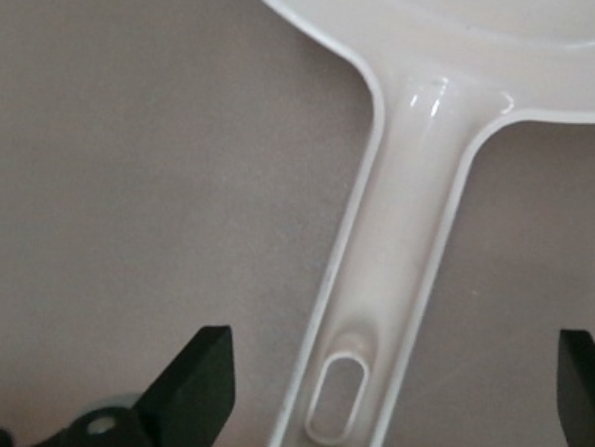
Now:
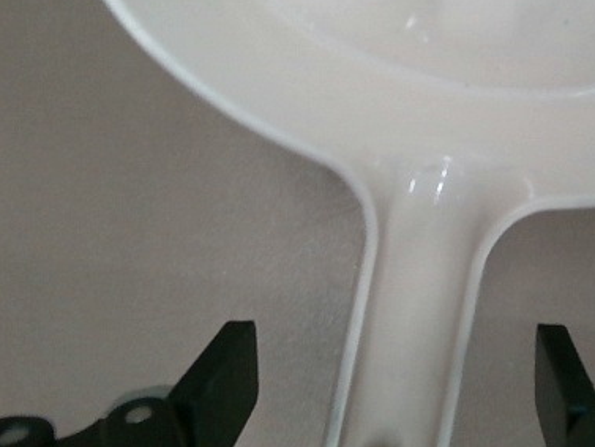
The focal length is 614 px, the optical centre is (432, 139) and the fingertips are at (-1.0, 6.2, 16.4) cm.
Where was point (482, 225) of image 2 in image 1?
[470, 132]
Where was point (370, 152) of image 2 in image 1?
[382, 60]
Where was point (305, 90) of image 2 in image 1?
[328, 4]
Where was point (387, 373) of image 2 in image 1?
[373, 258]
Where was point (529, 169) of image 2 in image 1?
[514, 91]
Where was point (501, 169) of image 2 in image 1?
[490, 90]
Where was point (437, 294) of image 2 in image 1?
[428, 189]
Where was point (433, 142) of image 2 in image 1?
[435, 65]
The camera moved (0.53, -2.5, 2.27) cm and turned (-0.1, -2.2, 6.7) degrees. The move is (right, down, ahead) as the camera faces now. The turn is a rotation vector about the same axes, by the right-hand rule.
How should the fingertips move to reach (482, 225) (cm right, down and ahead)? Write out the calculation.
Same point in image 1: (470, 132)
Lens distortion: small
Without the rotation = (470, 132) rotated by (0.1, 2.2, -6.7) degrees = (493, 125)
Shift in y = 125 - 225 = -100 px
Pixels from centre = 125 - 139 = -14 px
Depth = (focal length * move down - pixels from centre * move ahead) / shift = (614 * (-2.5) - (-14) * 2.27) / (-100) = (-1535 - (-31.78)) / (-100) = -1503.22 / (-100) = 15.0 cm
Right of the camera = (x - centre x) * depth / focal length = (482 - 432) * 15.0 / 614 = 1.2 cm
Down from the camera = (y - centre y) * depth / focal length = (225 - 139) * 15.0 / 614 = 2.1 cm
Offset = (right, down, depth) - fingertips = (1.2, 2.1, 15.0) - (-1.0, 6.2, 16.4) = (2.2, -4.1, -1.4) cm
Between the fingers? no
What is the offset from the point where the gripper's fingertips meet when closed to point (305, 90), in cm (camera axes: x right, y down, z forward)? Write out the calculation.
Same point in image 1: (328, 4)
Lens distortion: small
Without the rotation = (328, 4) rotated by (0.1, 2.2, -6.7) degrees = (337, 15)
Shift in y = 15 - 90 = -75 px
Pixels from centre = 15 - 139 = -124 px
Depth = (focal length * move down - pixels from centre * move ahead) / shift = (614 * (-2.5) - (-124) * 2.27) / (-75) = (-1535 - (-281.48)) / (-75) = -1253.52 / (-75) = 16.7 cm
Right of the camera = (x - centre x) * depth / focal length = (305 - 432) * 16.7 / 614 = -3.5 cm
Down from the camera = (y - centre y) * depth / focal length = (90 - 139) * 16.7 / 614 = -1.3 cm
Offset = (right, down, depth) - fingertips = (-3.5, -1.3, 16.7) - (-1.0, 6.2, 16.4) = (-2.5, -7.5, 0.3) cm
Between the fingers? no
